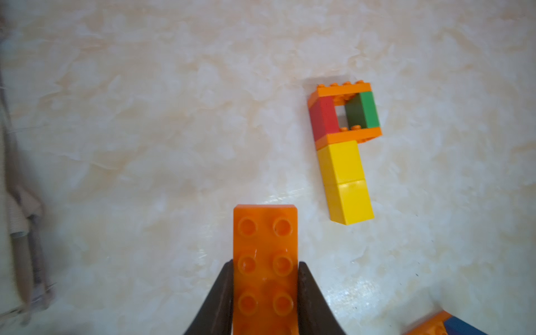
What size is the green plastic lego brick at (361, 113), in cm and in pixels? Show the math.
Physical size ≈ 3.7 cm
Edge pixels: (358, 94), (364, 128)
Size in pixels = √((364 − 358)² + (128 − 94)²) = 35 px
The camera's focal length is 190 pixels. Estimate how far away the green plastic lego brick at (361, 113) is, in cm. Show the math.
Depth = focal length × physical size ÷ size in pixels = 190 × 3.7 ÷ 35 = 20.1 cm
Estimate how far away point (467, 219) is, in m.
0.24
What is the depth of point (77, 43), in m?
0.20
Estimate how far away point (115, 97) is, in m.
0.20
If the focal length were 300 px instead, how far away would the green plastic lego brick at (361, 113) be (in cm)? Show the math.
Depth = focal length × physical size ÷ size in pixels = 300 × 3.7 ÷ 35 = 31.7 cm
